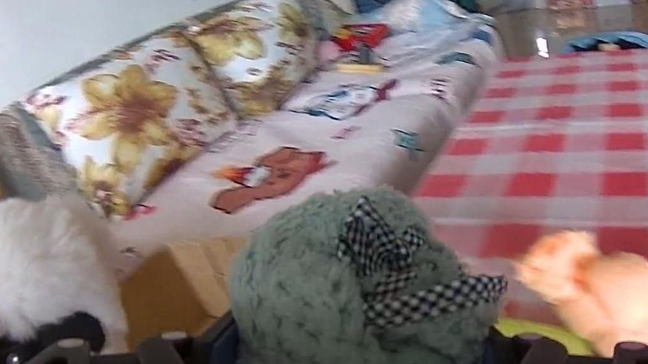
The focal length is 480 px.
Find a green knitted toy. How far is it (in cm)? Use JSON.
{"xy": [350, 322], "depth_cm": 10.5}
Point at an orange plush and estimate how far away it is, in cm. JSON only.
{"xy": [603, 285], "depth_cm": 25.1}
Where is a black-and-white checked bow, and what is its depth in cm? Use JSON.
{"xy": [389, 259], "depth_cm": 11.8}
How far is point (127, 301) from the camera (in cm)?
39.2
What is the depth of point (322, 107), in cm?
129.4
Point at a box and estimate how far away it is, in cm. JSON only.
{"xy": [185, 273], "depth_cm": 43.9}
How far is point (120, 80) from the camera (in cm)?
98.7
